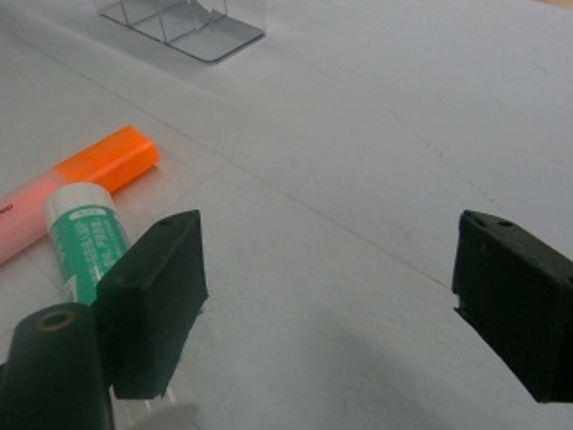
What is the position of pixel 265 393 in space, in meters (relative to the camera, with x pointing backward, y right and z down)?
(-0.127, -0.007, 0.058)

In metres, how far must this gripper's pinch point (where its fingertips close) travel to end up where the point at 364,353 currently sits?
0.050

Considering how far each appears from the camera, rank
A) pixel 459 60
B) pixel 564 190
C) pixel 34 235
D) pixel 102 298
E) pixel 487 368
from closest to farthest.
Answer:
pixel 102 298 → pixel 487 368 → pixel 34 235 → pixel 564 190 → pixel 459 60

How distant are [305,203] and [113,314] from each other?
0.390ft

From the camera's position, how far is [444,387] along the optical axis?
0.127m

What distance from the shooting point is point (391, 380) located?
0.424 feet

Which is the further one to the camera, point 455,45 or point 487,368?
point 455,45

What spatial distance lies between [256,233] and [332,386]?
0.068 m

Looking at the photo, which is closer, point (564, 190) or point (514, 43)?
point (564, 190)

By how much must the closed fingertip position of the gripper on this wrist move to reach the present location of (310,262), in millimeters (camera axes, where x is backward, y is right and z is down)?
(-46, -1, 13)

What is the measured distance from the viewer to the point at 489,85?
239mm

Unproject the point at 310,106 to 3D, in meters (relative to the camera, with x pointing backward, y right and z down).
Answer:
(-0.224, 0.014, -0.063)

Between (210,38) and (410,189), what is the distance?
182 mm

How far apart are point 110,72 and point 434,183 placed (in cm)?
20.7

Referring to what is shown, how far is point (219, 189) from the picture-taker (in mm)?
183

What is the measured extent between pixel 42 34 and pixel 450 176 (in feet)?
0.957

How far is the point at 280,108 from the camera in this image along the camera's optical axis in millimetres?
223

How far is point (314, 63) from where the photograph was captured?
0.831 feet

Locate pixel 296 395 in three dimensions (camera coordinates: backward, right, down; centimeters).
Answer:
(-12.7, 0.3, 5.9)

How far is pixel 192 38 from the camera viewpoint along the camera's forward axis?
274 millimetres

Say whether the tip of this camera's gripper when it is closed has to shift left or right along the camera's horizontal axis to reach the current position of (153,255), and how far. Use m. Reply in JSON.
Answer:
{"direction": "left", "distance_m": 0.038}

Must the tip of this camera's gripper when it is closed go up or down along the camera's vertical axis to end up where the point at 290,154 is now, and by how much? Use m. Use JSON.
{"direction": "up", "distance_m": 0.037}

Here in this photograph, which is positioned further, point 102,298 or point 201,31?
point 201,31

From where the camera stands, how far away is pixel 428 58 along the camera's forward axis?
0.851ft

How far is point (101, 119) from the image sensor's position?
0.715 ft

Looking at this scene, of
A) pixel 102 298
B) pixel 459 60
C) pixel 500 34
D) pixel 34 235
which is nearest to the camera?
pixel 102 298

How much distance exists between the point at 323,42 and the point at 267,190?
145mm
